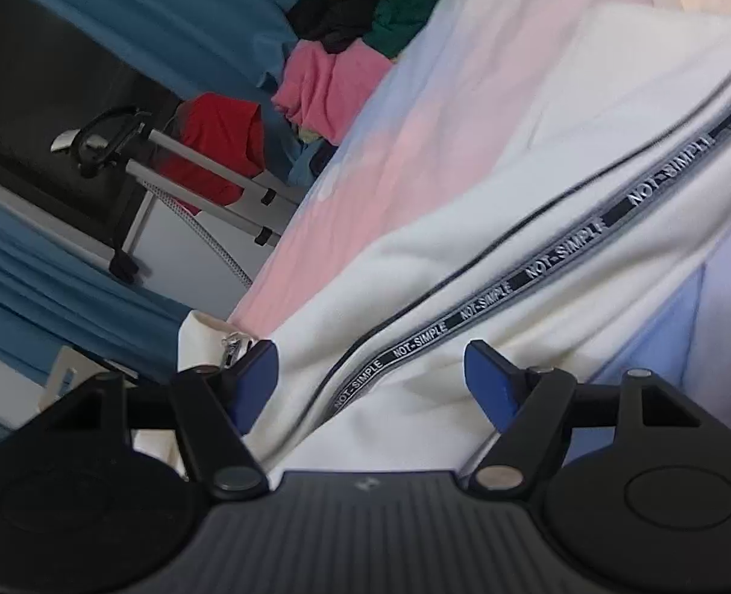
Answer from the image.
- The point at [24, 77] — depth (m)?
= 1.27
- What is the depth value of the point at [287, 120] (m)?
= 1.34
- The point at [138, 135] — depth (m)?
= 1.12
